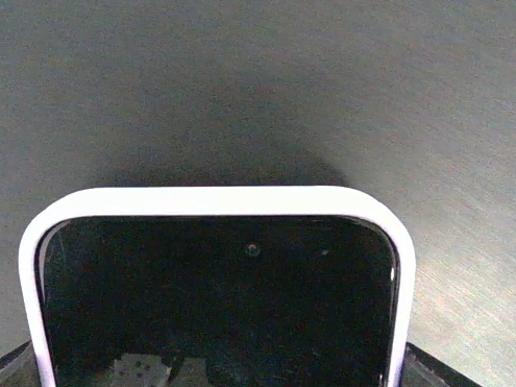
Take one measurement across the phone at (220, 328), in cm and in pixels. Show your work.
Physical size ≈ 7.4 cm
Edge pixels: (30, 328), (406, 328)
Apparent size = 406 − 30 = 376 px
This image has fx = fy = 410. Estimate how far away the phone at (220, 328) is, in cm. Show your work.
Distance from the camera = focal length × physical size / apparent size = 410 × 7.4 / 376 = 8.1 cm
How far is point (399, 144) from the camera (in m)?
0.086
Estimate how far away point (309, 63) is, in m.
0.082
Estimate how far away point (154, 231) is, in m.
0.076
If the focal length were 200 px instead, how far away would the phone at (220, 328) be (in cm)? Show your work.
Distance from the camera = focal length × physical size / apparent size = 200 × 7.4 / 376 = 3.9 cm
